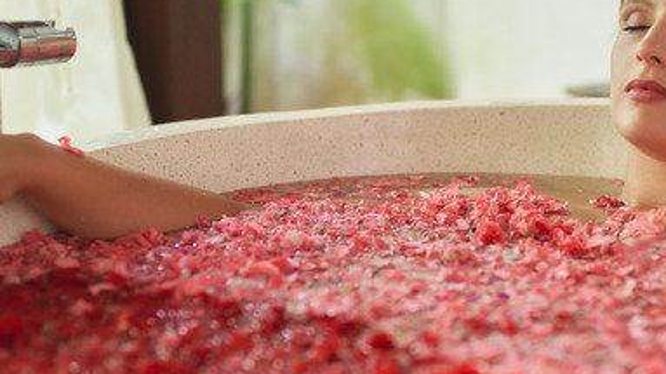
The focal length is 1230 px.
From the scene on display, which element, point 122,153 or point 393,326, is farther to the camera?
point 122,153

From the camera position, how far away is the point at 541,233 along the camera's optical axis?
1.49 m

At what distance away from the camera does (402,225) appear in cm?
153

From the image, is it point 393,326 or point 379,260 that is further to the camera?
point 379,260

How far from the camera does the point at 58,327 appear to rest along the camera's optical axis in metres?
1.15

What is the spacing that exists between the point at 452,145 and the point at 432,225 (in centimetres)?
38

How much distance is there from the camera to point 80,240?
1452mm

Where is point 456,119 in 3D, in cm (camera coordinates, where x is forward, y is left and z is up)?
(189, -19, 10)

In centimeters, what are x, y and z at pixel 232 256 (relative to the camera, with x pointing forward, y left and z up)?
(135, 11, -8)

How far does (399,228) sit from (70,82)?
61.5 inches

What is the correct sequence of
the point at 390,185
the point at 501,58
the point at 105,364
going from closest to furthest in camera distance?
the point at 105,364
the point at 390,185
the point at 501,58

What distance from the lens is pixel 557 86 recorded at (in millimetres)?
3379

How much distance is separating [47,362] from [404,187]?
807mm

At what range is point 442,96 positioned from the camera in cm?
372

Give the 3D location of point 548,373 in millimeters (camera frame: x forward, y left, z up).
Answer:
(1003, -177, -153)

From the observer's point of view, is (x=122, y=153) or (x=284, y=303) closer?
(x=284, y=303)

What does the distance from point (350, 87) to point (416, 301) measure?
2.65 m

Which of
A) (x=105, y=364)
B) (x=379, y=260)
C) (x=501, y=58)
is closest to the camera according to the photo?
(x=105, y=364)

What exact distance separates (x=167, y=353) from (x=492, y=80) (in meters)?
2.61

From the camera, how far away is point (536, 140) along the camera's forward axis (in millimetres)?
1903

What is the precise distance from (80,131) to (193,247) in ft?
5.16

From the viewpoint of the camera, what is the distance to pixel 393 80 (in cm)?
378

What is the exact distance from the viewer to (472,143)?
1.90 metres
